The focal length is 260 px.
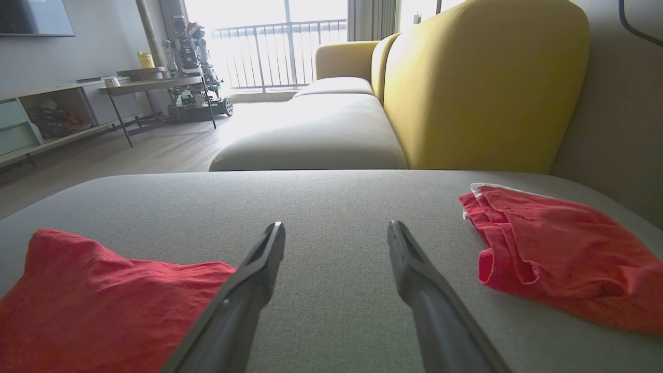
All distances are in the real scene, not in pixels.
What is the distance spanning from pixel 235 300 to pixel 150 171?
1920 mm

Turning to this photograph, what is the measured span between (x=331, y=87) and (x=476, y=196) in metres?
1.768

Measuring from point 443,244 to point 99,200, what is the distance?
0.553m

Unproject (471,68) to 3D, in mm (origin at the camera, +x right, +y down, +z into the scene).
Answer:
(283, -283, 510)

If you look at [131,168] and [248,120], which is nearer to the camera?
[131,168]

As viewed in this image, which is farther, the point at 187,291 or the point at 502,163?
the point at 502,163

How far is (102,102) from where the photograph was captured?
7.044 feet

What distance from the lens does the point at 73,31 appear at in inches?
84.26

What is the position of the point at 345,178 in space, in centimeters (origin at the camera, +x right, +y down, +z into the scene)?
(2.4, -5.1, 45.2)

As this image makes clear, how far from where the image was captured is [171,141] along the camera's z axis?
2.163 metres

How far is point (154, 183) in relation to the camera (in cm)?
48.9

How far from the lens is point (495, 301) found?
0.224 m

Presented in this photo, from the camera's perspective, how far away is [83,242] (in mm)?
233

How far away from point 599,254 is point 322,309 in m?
0.263

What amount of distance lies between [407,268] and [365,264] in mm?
184

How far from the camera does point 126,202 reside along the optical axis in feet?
1.354

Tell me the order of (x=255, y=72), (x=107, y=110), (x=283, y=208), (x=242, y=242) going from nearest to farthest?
(x=242, y=242) → (x=283, y=208) → (x=107, y=110) → (x=255, y=72)

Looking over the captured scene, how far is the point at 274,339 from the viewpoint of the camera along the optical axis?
0.675 feet

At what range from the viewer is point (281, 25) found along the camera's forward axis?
3.487 meters

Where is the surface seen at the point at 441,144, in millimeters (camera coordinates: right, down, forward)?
(256, -147, 597)

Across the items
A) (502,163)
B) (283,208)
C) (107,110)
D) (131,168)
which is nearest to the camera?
(283,208)

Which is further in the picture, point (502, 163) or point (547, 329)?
point (502, 163)

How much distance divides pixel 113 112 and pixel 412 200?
9.663 feet
